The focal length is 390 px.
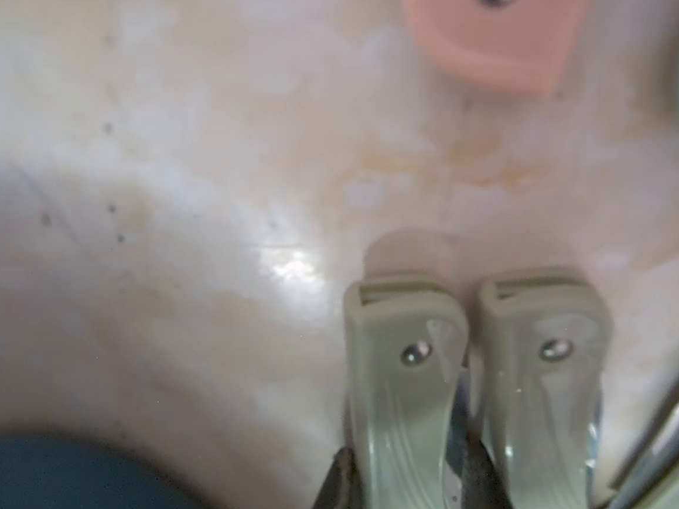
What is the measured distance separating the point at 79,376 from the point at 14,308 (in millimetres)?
19

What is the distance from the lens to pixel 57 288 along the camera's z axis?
89mm

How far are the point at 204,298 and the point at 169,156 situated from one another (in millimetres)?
27

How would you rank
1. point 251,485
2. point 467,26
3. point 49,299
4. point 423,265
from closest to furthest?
point 467,26, point 423,265, point 49,299, point 251,485

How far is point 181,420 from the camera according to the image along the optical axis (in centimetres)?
10.5

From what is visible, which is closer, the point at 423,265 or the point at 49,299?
the point at 423,265

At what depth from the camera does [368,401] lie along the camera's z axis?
0.08 m

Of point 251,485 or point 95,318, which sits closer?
point 95,318

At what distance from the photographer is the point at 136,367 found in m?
0.10

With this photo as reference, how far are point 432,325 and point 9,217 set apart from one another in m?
0.08

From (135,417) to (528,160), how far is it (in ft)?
0.35

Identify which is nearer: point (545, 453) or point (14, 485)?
point (545, 453)

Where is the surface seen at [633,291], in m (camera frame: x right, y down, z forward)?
(0.054, 0.006, 0.064)

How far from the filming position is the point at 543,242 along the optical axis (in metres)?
0.06

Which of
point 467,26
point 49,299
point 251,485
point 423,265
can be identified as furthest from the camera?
point 251,485

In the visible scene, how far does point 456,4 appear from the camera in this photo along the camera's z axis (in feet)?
0.15

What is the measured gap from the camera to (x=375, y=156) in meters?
0.06

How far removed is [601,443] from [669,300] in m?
0.04

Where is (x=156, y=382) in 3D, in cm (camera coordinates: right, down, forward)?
(-4.0, 2.7, 9.9)

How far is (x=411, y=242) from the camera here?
6.8 cm

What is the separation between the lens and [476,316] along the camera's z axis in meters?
0.07

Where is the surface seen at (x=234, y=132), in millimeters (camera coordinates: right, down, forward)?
(-15, -18, 65)

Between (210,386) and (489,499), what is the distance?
6.4 centimetres
